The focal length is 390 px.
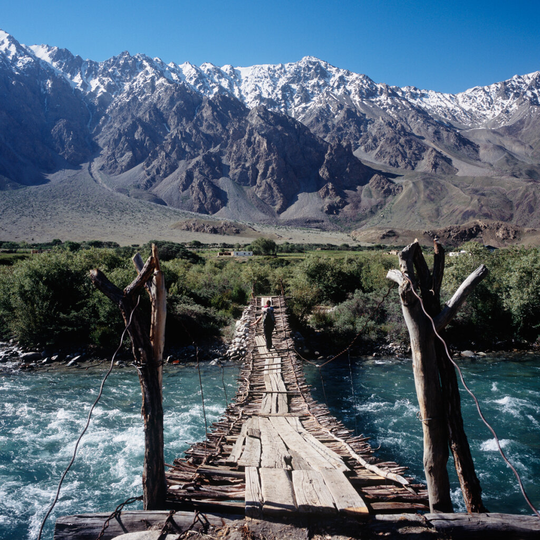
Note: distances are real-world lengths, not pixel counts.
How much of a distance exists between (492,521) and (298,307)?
708 inches

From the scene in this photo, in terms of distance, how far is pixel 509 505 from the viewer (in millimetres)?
7910

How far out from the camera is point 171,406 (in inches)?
499

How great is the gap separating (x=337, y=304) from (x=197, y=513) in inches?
908

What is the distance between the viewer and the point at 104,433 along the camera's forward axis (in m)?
10.9

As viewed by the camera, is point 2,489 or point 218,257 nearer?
point 2,489

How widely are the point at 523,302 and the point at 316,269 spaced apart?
1213 centimetres

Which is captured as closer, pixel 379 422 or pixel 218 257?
pixel 379 422

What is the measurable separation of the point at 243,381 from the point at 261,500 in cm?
627

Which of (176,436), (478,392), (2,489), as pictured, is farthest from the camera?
(478,392)

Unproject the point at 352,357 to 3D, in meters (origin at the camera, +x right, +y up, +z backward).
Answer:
(4.00, -4.26, -19.23)

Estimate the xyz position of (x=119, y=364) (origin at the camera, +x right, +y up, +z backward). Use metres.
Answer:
(-6.61, -4.15, -17.36)

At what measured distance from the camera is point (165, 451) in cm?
959

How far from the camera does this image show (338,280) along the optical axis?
1065 inches

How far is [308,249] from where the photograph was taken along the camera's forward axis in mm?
73062

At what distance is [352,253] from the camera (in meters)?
55.8

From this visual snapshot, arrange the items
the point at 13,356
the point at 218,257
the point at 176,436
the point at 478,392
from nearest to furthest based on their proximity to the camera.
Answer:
the point at 176,436 → the point at 478,392 → the point at 13,356 → the point at 218,257

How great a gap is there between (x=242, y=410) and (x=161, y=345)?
414cm

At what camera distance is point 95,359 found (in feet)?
59.9

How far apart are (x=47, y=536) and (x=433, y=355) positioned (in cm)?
782

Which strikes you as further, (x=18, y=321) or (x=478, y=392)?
(x=18, y=321)

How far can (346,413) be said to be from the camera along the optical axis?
1236 cm

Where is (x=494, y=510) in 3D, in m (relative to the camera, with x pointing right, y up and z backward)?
(4.42, -4.73, -7.77)
